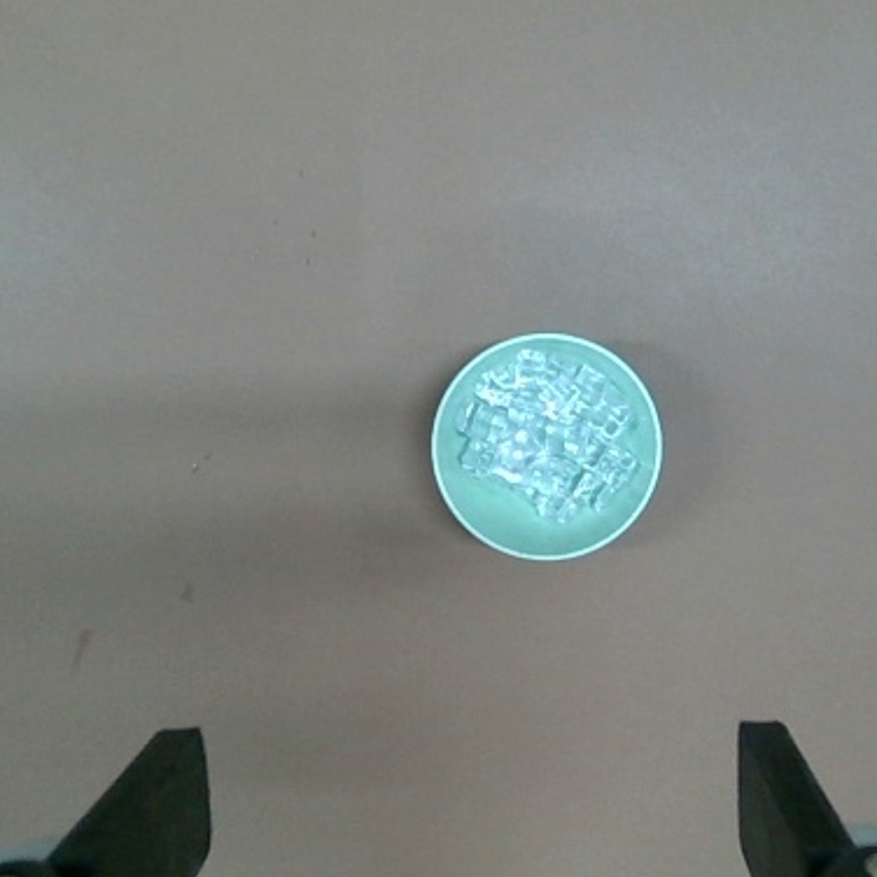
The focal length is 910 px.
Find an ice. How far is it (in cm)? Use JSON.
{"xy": [549, 444], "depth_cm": 55.8}
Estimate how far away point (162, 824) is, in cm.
13.1
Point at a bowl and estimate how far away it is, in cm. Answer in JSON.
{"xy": [451, 486], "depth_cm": 54.5}
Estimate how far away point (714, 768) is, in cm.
60.8
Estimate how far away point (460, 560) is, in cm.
59.1
